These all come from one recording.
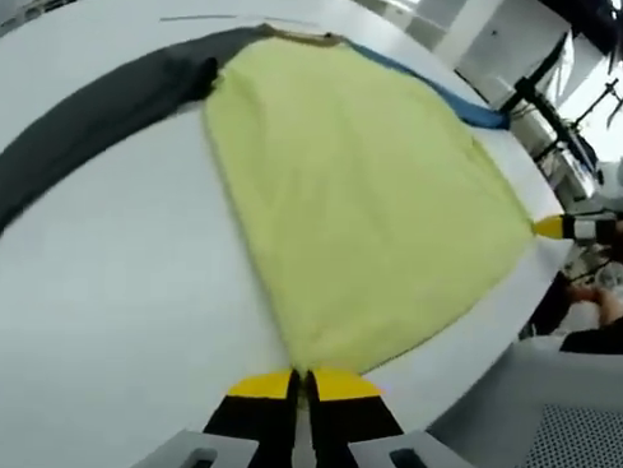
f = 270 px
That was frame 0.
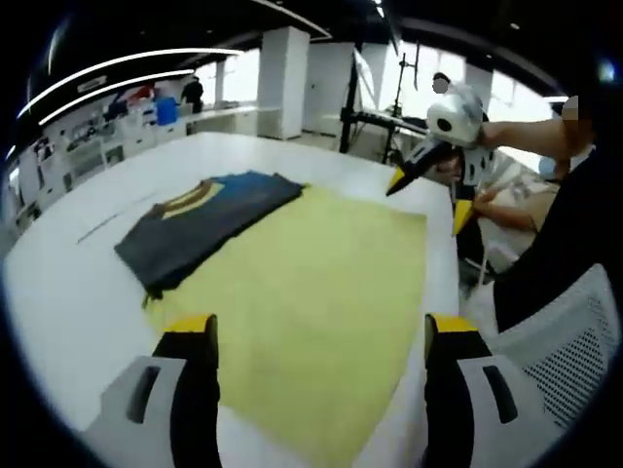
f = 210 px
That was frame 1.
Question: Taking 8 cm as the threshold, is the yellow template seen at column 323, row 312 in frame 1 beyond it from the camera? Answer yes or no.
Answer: Yes.

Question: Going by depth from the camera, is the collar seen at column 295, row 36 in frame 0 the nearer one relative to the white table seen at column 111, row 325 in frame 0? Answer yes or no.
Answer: No.

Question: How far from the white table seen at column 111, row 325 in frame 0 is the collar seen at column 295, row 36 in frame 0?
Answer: The straight-line distance between the collar seen at column 295, row 36 in frame 0 and the white table seen at column 111, row 325 in frame 0 is 40.0 cm.

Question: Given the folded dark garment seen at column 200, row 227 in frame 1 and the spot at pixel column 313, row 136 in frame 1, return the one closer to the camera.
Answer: Looking at the folded dark garment seen at column 200, row 227 in frame 1 and the spot at pixel column 313, row 136 in frame 1, what sits nearer the lens is the folded dark garment seen at column 200, row 227 in frame 1.

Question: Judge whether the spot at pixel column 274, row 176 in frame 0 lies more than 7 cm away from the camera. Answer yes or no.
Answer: Yes.

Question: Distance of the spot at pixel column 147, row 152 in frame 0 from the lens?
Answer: Measured from the camera, the spot at pixel column 147, row 152 in frame 0 is 15.2 cm away.

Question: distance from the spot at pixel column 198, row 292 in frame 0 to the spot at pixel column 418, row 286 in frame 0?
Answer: The segment joining the spot at pixel column 198, row 292 in frame 0 and the spot at pixel column 418, row 286 in frame 0 has a length of 13.2 cm.

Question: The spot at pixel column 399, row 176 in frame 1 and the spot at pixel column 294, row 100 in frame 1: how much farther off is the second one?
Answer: The camera's distance to the spot at pixel column 294, row 100 in frame 1 is greater than its distance to the spot at pixel column 399, row 176 in frame 1 by 347.5 cm.

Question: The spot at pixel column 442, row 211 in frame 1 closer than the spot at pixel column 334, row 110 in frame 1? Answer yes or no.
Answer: Yes.

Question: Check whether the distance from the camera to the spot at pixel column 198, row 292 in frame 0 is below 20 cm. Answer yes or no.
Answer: Yes.

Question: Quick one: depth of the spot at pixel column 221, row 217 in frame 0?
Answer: Along the camera's viewing axis, the spot at pixel column 221, row 217 in frame 0 is 14.6 cm out.

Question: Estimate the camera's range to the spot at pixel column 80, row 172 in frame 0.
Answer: The camera sees the spot at pixel column 80, row 172 in frame 0 at a depth of 12.9 cm.

